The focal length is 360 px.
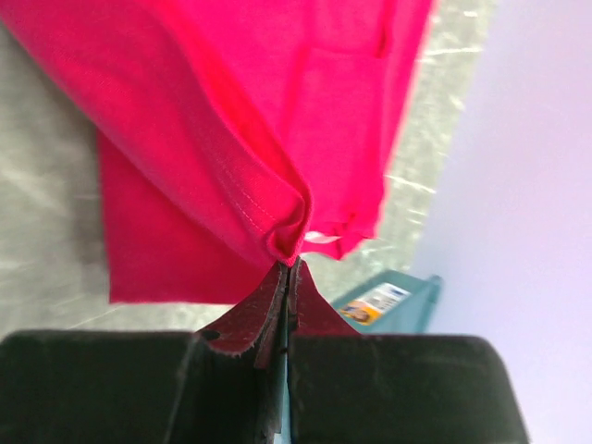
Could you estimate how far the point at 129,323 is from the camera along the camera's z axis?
11.22 inches

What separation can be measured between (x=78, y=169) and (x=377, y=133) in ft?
1.02

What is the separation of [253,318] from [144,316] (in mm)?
246

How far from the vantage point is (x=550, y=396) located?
0.60 meters

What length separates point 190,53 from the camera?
18.1 centimetres

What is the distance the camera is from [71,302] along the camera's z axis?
243mm

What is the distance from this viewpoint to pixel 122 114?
0.19 m

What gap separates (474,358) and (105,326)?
297mm

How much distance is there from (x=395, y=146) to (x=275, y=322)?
445 millimetres

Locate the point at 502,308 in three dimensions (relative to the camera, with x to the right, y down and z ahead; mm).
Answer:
(346, 153, 625)

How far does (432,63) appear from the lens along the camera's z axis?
472mm

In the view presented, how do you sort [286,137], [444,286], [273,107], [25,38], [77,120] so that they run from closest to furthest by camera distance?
[25,38]
[77,120]
[273,107]
[286,137]
[444,286]

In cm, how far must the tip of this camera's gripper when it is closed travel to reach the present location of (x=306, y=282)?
3.6

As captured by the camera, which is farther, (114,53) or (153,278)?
(153,278)

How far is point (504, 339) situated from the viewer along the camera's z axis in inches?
24.91

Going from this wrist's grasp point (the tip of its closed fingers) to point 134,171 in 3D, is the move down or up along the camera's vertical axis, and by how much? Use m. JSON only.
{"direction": "up", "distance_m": 0.048}

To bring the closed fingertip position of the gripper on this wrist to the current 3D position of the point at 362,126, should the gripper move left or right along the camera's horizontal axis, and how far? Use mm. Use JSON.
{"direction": "right", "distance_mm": 70}

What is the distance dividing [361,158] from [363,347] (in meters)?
0.40

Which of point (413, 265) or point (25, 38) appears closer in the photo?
point (25, 38)

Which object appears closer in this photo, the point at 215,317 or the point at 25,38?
the point at 25,38

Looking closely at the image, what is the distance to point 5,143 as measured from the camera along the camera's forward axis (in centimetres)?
18.3

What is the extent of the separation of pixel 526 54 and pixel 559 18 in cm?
5.3

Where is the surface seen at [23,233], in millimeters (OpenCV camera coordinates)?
(-160, 8, 205)

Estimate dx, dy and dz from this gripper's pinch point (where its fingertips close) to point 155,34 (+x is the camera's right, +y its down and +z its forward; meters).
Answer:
(-0.068, -0.111, 0.030)

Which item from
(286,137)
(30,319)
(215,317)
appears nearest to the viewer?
(30,319)

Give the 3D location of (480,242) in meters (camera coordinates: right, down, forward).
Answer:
(0.309, 0.040, 0.631)

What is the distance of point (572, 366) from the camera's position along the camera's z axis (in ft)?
1.87
